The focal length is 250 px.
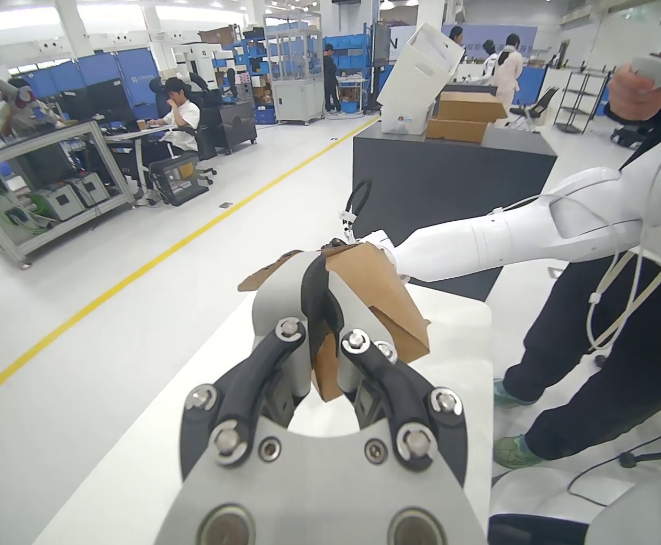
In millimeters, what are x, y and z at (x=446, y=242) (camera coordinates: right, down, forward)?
(181, -47, 394)

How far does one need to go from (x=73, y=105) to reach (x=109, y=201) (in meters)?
0.968

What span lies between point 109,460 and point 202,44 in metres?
5.007

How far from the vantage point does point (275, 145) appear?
428.9 centimetres

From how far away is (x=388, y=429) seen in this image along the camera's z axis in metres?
0.069

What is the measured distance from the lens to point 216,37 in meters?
5.904

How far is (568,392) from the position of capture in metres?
1.095

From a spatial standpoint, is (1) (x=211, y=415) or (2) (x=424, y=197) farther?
(2) (x=424, y=197)

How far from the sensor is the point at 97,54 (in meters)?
4.749

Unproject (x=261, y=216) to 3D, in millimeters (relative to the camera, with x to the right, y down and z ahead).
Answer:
(-663, -541, 2387)

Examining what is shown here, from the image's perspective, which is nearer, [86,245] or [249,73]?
[86,245]

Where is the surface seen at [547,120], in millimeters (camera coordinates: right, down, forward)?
(4363, -3061, 4812)

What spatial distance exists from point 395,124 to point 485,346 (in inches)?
37.33

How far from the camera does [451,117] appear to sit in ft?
3.053

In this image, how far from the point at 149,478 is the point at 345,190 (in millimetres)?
2755

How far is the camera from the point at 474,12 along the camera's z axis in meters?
5.106

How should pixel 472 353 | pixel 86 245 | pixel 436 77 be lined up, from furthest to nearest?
pixel 86 245 > pixel 436 77 > pixel 472 353

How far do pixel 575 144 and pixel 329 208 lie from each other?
4.635m

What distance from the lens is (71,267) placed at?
189.3cm

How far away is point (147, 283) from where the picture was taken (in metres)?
1.713

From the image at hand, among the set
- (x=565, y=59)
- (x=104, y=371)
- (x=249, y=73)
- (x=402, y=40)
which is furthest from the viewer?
(x=249, y=73)

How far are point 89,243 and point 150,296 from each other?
4.050 ft

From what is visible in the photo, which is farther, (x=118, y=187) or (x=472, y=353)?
(x=118, y=187)
